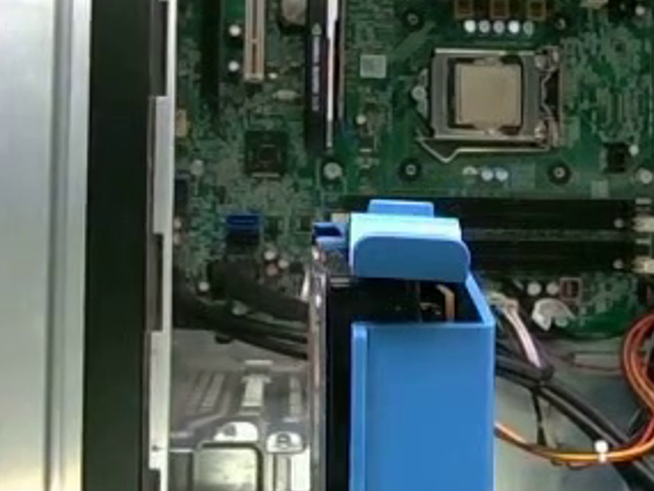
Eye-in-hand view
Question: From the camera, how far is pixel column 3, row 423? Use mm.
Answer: Approximately 461 millimetres.

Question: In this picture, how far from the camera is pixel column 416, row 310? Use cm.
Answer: It's about 13.3 centimetres away.

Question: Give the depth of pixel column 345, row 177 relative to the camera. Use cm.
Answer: Around 44.6 centimetres.

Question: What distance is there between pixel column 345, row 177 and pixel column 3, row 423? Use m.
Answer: I'd say 0.211 metres.

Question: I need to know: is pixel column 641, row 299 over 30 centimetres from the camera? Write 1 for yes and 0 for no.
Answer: 1

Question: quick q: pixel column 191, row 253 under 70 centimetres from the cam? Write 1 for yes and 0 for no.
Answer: 1

